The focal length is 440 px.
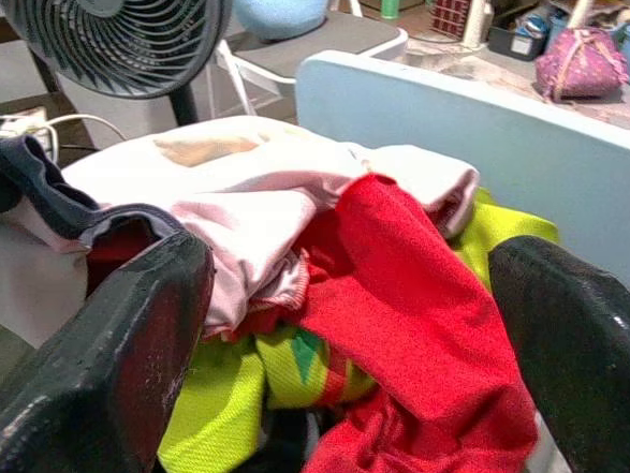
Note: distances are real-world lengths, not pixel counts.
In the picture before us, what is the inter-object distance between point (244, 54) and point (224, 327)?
92.0cm

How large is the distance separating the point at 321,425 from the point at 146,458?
0.591 feet

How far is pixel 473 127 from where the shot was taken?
1.230 ft

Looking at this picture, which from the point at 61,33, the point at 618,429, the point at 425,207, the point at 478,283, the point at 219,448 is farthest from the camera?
the point at 61,33

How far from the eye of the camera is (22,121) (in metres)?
0.779

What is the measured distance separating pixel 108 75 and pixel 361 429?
1.729 feet

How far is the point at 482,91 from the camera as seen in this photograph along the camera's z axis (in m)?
0.367

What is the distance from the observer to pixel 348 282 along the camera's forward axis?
262mm

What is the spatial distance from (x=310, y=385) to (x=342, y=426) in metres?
0.030

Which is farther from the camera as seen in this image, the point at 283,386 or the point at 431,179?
the point at 431,179

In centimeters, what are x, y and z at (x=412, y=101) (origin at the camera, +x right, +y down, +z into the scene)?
(9.1, -12.7, 40.0)

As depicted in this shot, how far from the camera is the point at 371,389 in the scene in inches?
9.40

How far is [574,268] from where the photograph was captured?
76mm

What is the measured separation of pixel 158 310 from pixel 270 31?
1074 millimetres

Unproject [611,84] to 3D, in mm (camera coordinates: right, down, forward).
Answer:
(1000, -515, 1433)

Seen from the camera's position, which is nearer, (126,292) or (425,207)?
(126,292)

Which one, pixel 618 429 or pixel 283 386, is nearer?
pixel 618 429

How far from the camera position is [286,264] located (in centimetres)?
23.8

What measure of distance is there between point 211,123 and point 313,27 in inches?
32.98

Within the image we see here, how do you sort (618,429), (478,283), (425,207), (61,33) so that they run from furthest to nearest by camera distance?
(61,33) > (425,207) > (478,283) > (618,429)

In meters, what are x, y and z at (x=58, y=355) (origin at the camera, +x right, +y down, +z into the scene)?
(-0.035, 0.016, 0.060)

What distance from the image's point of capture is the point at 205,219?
24.8 cm

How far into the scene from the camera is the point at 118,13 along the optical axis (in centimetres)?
49.0
